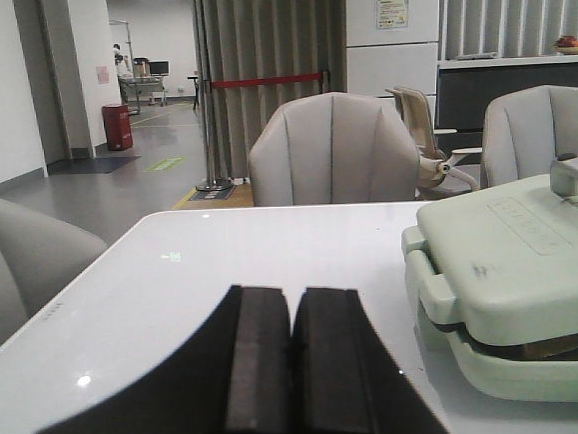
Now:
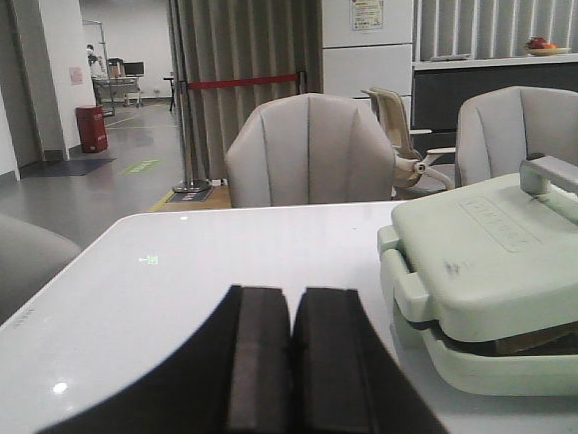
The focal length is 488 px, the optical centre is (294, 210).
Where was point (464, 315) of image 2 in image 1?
[492, 318]
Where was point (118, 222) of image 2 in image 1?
[142, 220]
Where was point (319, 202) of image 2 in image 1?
[342, 202]
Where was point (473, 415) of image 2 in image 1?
[500, 420]
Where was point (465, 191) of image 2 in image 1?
[493, 192]
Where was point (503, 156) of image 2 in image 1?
[532, 156]
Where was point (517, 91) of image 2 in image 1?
[546, 90]
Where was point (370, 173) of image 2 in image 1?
[394, 173]
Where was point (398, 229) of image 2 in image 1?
[424, 230]
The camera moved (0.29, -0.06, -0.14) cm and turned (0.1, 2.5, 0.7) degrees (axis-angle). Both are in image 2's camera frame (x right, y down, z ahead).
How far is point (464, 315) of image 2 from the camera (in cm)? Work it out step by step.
Match in image 1: (492, 318)
Lens distortion: small
Without the rotation = (492, 318) rotated by (-0.1, -2.5, -0.7) degrees = (469, 315)
Disparity in x = 469 - 464 = 5 px, too small to triangulate
Estimated depth ≈ 34.6 cm
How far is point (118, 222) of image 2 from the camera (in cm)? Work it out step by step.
Match in image 1: (142, 220)
Lens distortion: small
Without the rotation = (142, 220) rotated by (-0.1, -2.5, -0.7) degrees = (118, 223)
Disparity in y = 223 - 222 = 1 px, too small to triangulate
Estimated depth ≈ 91.9 cm
